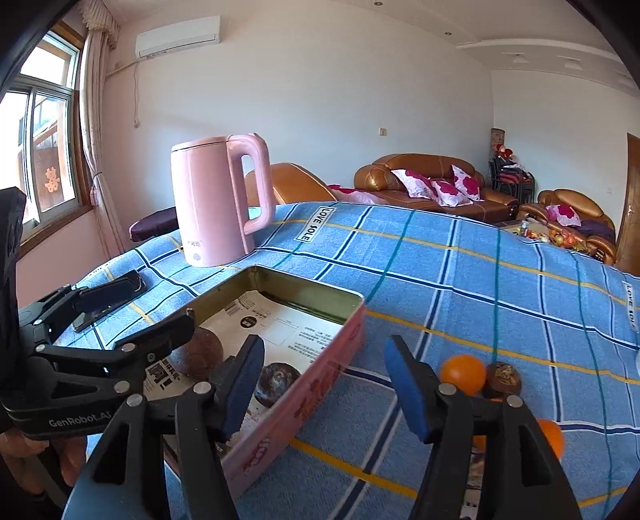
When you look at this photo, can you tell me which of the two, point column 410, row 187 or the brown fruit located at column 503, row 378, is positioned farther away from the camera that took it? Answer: point column 410, row 187
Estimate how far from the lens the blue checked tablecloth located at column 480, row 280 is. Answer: 277 millimeters or so.
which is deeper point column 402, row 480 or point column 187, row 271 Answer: Point column 187, row 271 is further away.
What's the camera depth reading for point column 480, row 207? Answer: Looks like 2184 millimeters.
